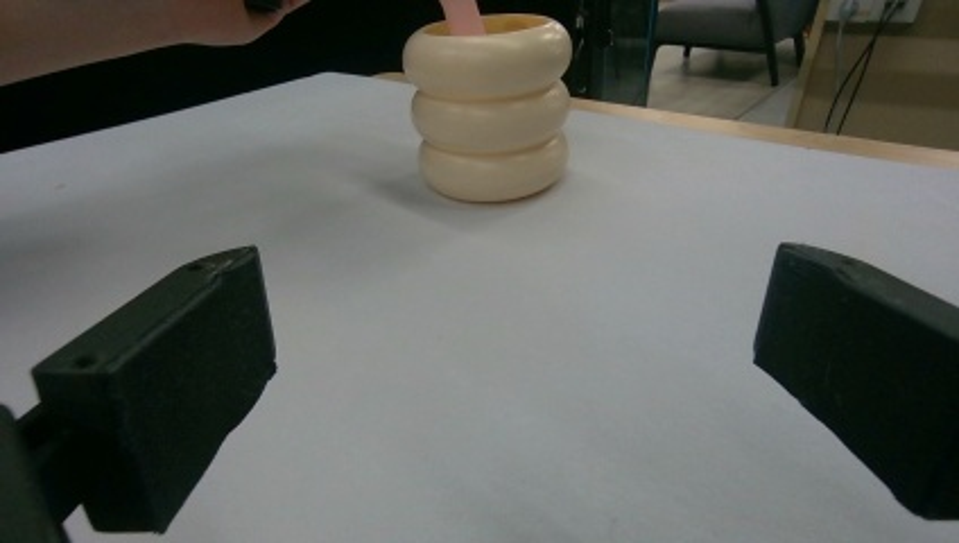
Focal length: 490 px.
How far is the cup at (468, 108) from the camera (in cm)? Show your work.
Actual span: about 9.6 cm
Opposite edges: (412, 108), (568, 108)
Span in the image = 568 - 412 = 156 px
Depth = focal length * actual span / span in the image = 490 * 9.6 / 156 = 30.2 cm
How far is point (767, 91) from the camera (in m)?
2.813
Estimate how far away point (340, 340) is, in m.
0.218
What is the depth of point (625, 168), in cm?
35.0
